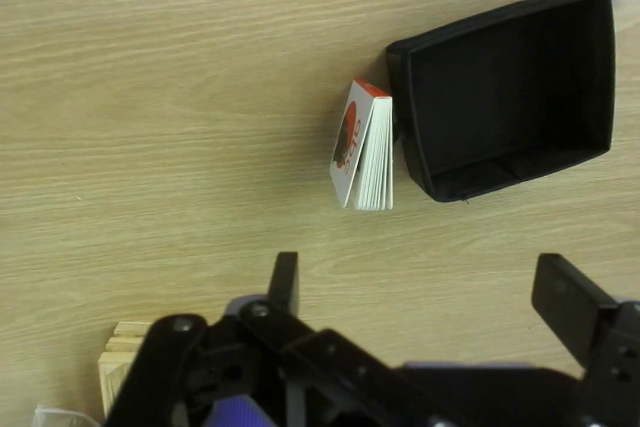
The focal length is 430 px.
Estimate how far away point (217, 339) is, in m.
0.111
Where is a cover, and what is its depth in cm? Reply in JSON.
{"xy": [352, 142], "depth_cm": 34.9}
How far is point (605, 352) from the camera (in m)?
0.091
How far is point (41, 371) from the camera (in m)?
0.486
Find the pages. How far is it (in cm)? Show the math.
Pixel: (378, 156)
Opposite edges: (361, 79), (361, 210)
Span in the image = 210 - 79 = 131 px
Actual span: about 11.0 cm
Depth = focal length * actual span / span in the image = 430 * 11.0 / 131 = 36.1 cm
